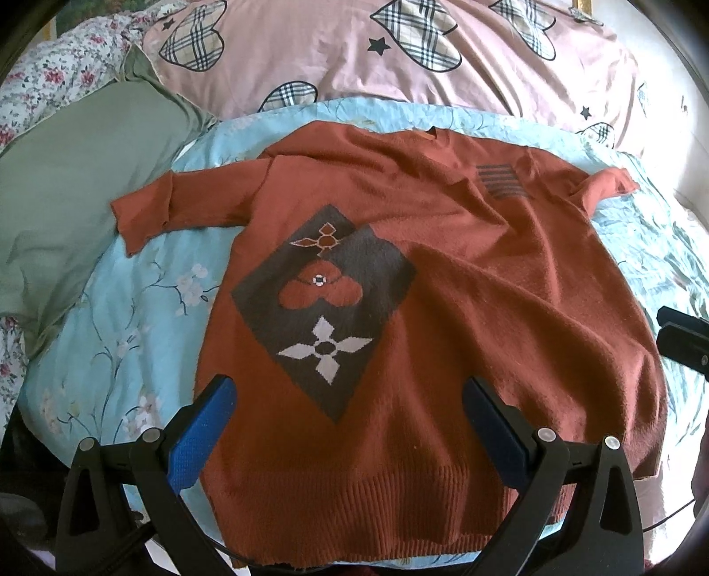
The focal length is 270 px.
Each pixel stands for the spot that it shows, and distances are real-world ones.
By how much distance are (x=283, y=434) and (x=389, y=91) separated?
627mm

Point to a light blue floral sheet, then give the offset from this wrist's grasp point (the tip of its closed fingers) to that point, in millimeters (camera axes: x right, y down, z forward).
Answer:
[133,319], offset (-238, -10, 101)

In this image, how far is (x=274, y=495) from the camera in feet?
0.460

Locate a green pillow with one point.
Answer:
[67,213]

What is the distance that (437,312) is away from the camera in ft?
0.695

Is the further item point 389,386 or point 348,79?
point 348,79

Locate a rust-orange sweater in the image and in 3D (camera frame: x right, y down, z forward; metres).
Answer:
(443, 275), at (0.083, -0.019, 0.229)

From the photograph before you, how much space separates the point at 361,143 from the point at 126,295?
0.385 meters

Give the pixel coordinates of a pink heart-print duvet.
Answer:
(399,58)

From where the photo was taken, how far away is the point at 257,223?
0.932 feet

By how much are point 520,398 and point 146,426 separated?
0.295 metres

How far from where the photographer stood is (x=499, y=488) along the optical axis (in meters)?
0.126

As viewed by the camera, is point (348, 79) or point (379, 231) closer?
point (379, 231)

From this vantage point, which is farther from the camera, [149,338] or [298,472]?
[149,338]

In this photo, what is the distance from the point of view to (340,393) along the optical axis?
180mm

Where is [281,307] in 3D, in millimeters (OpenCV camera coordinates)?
(-57, 9, 225)

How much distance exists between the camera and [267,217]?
0.290 metres

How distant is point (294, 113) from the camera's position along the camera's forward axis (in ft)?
1.533

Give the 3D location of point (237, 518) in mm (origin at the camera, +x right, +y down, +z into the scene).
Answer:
(-77, 152, 129)

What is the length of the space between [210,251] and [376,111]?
16.44 inches

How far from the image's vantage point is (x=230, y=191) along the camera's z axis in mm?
315
